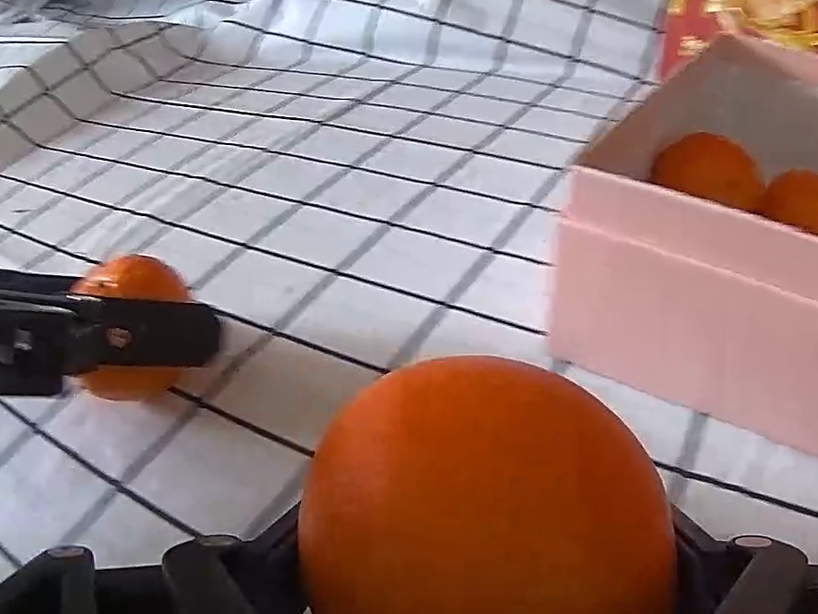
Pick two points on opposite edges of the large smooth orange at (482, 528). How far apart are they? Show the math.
Actual size ≈ 5.8 cm
Opposite edges: (298, 521), (673, 536)
Size in the image = √((673 − 298)² + (536 − 521)²) = 375 px
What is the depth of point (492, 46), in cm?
43.1
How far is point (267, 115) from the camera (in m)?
0.38
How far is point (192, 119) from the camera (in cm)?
38.4
